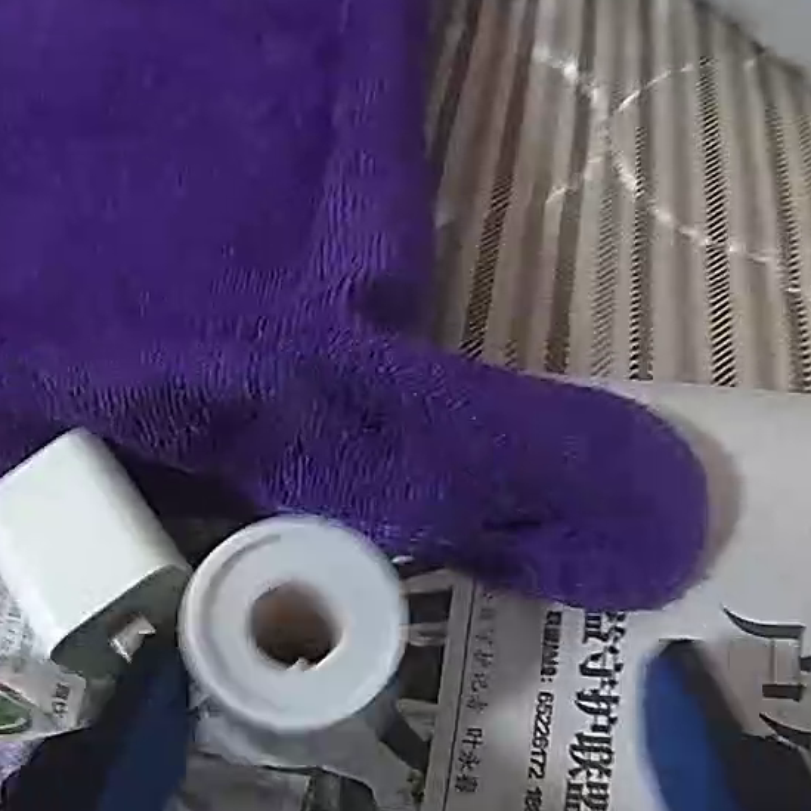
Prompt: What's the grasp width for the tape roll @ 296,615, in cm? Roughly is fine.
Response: around 3 centimeters

